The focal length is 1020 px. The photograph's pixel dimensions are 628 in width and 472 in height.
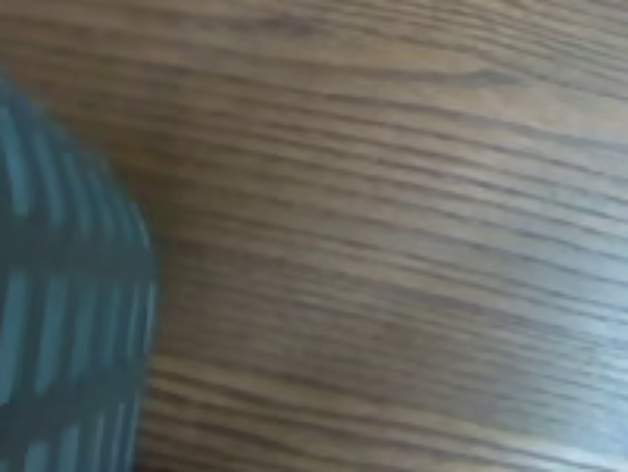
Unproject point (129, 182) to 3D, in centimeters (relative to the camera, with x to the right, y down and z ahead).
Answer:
(-5.9, -1.8, 37.2)

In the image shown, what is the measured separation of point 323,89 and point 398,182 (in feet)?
0.138

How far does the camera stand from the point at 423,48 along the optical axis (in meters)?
0.361

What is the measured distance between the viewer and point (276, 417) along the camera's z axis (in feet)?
1.181

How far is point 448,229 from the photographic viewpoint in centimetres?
35.5

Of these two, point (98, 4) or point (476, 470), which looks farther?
point (98, 4)

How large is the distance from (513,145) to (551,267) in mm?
45

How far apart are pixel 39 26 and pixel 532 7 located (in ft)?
0.557

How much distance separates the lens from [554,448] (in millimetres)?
345

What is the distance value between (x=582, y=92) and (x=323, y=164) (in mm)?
95

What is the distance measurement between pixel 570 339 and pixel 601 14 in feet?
0.385

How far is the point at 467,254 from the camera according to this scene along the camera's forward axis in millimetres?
354

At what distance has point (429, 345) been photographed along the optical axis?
13.93 inches

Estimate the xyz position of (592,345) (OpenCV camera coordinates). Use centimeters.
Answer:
(9.7, 3.9, 34.5)

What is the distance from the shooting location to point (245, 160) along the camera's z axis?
1.206 feet

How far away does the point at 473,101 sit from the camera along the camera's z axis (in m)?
0.357

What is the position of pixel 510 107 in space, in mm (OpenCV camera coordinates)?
(70, -45, 355)

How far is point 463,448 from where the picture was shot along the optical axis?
35.0cm

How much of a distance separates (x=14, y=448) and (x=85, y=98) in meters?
0.170
